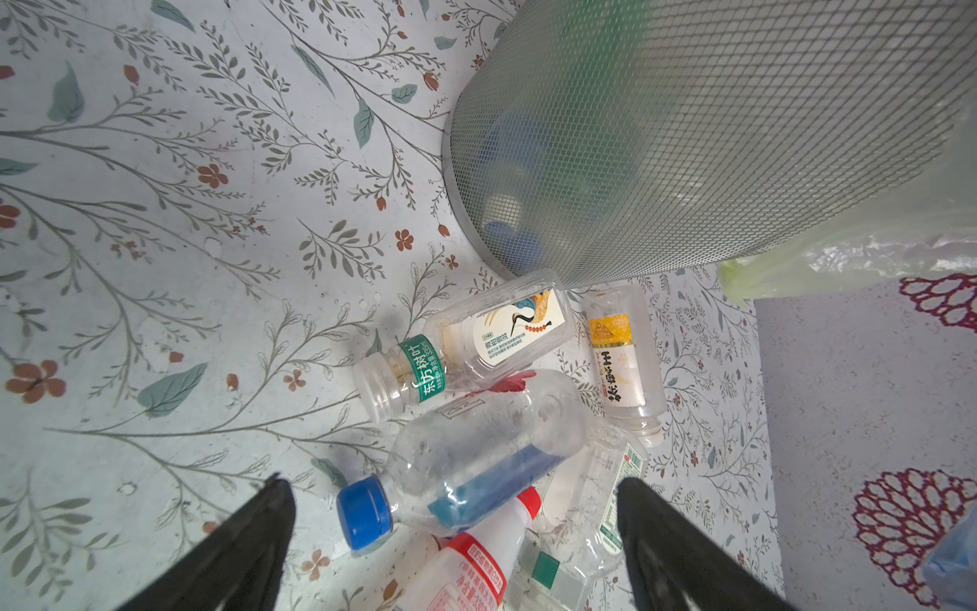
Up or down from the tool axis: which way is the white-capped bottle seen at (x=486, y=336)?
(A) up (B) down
(B)
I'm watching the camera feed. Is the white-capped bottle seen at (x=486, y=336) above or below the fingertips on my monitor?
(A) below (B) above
(B)
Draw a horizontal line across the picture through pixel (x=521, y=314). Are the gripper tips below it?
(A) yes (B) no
(A)
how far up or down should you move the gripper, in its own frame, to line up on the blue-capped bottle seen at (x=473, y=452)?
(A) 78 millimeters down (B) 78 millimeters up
(A)
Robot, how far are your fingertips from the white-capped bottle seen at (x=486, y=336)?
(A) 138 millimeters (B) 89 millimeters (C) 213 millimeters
(A)
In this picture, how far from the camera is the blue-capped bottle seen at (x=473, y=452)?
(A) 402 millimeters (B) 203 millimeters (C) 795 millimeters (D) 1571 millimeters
(B)
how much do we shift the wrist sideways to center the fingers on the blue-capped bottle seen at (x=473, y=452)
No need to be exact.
10 millimeters right.
